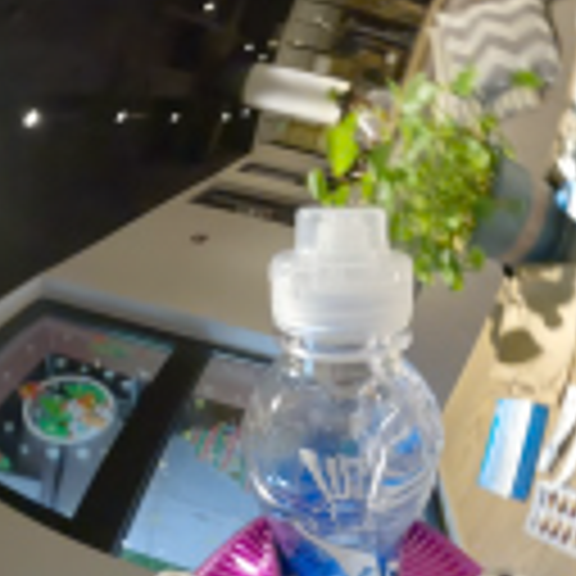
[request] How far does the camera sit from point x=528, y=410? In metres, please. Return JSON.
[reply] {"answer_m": 0.33}
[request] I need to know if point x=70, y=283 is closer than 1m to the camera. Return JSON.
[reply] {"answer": false}
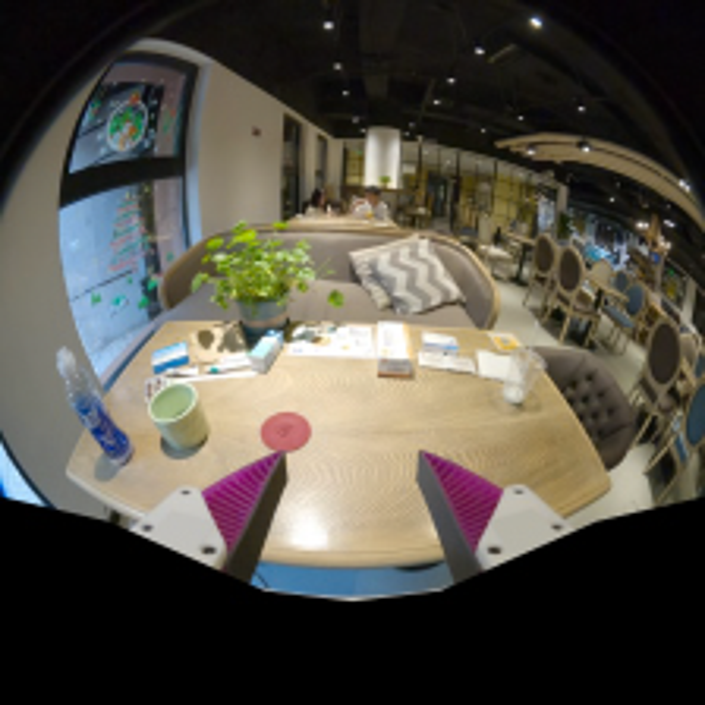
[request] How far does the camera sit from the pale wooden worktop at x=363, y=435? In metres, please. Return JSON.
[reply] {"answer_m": 0.47}
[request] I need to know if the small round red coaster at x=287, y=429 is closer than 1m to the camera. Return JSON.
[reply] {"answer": true}
